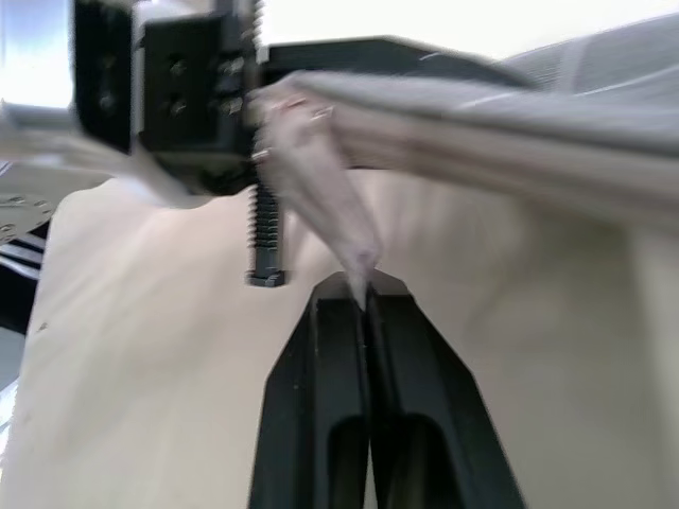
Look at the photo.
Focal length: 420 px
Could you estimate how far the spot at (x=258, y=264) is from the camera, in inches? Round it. around 5 inches
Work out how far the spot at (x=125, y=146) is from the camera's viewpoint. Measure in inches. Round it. around 4 inches
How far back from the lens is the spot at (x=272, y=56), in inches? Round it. around 4 inches
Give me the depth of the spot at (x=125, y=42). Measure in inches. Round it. around 4 inches
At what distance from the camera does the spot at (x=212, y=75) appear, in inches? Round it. around 4 inches
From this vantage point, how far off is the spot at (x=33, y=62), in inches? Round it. around 3 inches
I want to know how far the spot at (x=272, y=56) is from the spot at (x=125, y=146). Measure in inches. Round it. around 2 inches
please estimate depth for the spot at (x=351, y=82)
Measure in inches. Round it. around 3 inches
